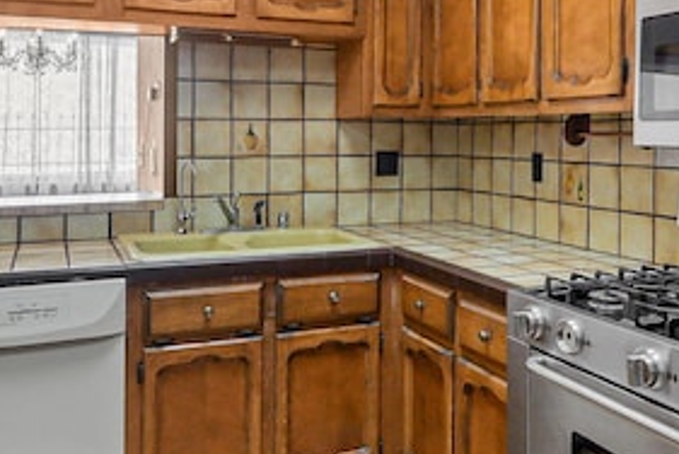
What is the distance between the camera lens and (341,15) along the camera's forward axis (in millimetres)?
2724

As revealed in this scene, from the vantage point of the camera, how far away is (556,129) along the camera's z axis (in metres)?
2.58

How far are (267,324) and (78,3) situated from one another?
118 centimetres

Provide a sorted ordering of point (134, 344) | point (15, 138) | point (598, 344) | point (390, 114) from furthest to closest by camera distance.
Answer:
1. point (15, 138)
2. point (390, 114)
3. point (134, 344)
4. point (598, 344)

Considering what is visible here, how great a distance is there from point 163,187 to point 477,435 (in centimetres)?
138

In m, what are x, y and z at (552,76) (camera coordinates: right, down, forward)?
(0.64, -0.45, 2.19)

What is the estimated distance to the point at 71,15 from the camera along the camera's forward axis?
2385mm

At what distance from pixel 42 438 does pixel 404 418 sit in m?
1.10

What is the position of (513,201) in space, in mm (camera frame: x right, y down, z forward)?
(670, -103, 2858)

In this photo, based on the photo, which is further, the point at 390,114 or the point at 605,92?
the point at 390,114

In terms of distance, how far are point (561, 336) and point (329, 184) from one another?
5.38 feet

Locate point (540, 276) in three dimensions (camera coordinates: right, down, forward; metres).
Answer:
(0.54, 0.13, 2.02)

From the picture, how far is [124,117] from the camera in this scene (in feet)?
14.1

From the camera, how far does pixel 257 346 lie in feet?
8.11

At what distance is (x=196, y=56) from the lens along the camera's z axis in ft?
9.42

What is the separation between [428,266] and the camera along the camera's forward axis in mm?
2335

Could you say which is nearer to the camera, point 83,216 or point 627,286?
point 627,286

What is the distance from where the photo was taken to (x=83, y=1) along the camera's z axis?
93.3 inches

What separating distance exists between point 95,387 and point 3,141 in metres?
2.76

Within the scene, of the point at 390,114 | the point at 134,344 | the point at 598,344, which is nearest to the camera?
the point at 598,344

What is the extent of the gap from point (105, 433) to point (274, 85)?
1386 millimetres

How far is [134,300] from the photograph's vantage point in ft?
7.65

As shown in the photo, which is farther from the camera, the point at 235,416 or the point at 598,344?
the point at 235,416
